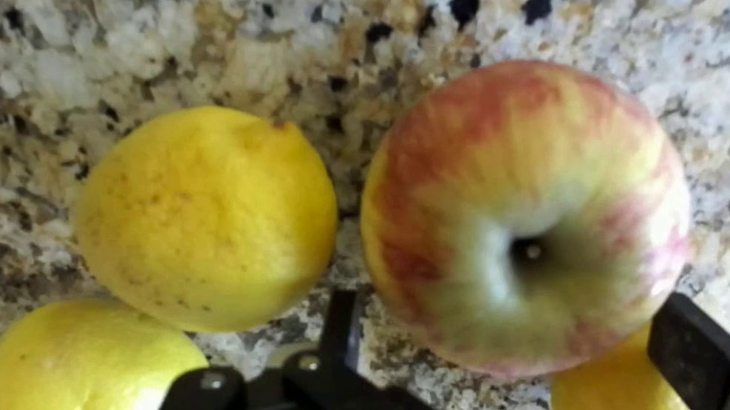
Q: 10 cm wide hole, the apple at pixel (525,221) pass or not
Return a boolean.
A: True
Q: What's the z-distance of the apple at pixel (525,221) from the camera? Answer in centimetres.
A: 12.2
